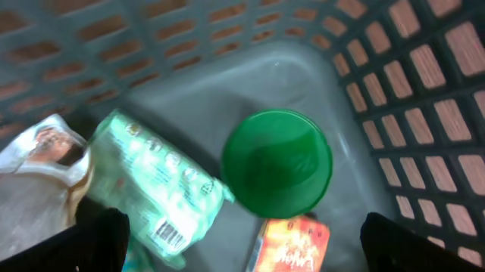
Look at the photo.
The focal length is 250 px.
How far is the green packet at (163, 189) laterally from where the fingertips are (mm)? It's 63 millimeters left.
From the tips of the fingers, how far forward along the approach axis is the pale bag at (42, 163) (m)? About 0.065 meters along the axis.
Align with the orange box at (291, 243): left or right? For the orange box at (291, 243), it's right.
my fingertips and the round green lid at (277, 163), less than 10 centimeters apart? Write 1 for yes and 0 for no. 1
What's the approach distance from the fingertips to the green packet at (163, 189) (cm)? Around 8.5 centimeters to go.
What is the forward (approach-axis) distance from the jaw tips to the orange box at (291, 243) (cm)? Roughly 6.8 centimeters.
